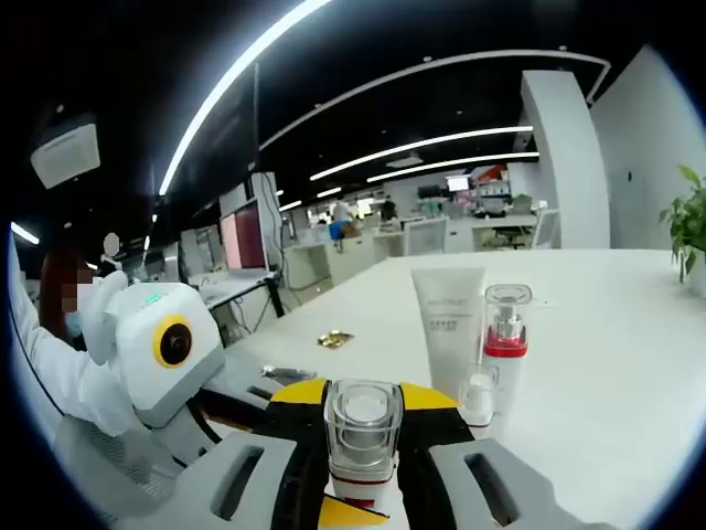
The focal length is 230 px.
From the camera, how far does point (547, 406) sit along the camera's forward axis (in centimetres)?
18.6

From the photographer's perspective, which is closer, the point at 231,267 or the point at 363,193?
the point at 231,267

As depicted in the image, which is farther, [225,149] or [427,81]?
[427,81]

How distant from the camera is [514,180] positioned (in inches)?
166.60

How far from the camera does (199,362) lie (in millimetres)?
101

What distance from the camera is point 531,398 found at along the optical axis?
0.21m

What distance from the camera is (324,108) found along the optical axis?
2.62 metres

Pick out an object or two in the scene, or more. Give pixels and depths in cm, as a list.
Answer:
- small bottle (475, 395): 13.7 cm
- tube (447, 326): 18.1 cm
- small gold wrapper (334, 340): 48.4 cm

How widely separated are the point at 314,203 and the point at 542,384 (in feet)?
17.78

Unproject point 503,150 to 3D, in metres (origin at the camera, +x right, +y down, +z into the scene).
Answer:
(3.155, -2.886, 4.150)

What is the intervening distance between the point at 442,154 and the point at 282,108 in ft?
11.86

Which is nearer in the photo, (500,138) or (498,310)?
(498,310)

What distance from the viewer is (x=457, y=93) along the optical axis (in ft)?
8.26

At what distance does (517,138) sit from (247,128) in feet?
18.91

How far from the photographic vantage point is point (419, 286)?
188 mm

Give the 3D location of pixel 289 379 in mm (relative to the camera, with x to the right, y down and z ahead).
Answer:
(-134, 180, 364)

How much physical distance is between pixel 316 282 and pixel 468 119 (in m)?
4.08

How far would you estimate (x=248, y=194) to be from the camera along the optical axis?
0.75 m
